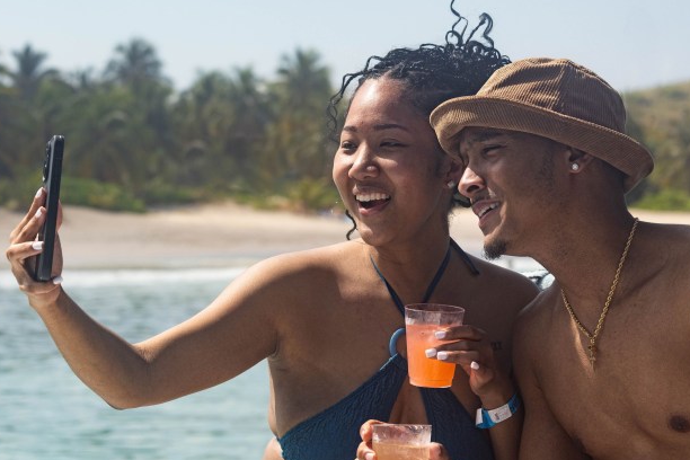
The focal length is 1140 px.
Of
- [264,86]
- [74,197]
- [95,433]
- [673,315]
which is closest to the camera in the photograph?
[673,315]

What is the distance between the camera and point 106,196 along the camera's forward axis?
1859 inches

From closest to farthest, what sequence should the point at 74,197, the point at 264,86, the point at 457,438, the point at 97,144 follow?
1. the point at 457,438
2. the point at 74,197
3. the point at 97,144
4. the point at 264,86

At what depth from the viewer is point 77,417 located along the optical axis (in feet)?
38.3

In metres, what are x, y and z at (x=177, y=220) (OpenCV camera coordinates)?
(-6.79, -0.39, 46.32)

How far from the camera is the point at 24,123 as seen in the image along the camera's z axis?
5441 cm

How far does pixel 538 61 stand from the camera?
2884mm

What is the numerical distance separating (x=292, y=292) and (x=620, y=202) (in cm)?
98

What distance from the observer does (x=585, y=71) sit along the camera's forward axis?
2.89 meters

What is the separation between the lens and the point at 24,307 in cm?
2095

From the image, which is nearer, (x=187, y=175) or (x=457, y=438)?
(x=457, y=438)

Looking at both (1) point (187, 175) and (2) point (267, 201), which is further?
(1) point (187, 175)

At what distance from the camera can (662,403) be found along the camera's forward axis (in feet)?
9.06

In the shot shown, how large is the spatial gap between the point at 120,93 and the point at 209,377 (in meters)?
56.1

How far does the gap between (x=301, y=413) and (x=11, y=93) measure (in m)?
54.8

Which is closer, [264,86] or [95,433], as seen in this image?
[95,433]

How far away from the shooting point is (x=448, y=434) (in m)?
3.22

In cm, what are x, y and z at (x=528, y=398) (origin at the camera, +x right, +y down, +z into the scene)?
(49, 45, 308)

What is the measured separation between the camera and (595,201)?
2.85 metres

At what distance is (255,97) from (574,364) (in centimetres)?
6719

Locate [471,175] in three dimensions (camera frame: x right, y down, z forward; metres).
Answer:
(0.32, -0.14, 2.88)

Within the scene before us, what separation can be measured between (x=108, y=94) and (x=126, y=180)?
666 cm

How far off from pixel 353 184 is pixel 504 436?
81cm
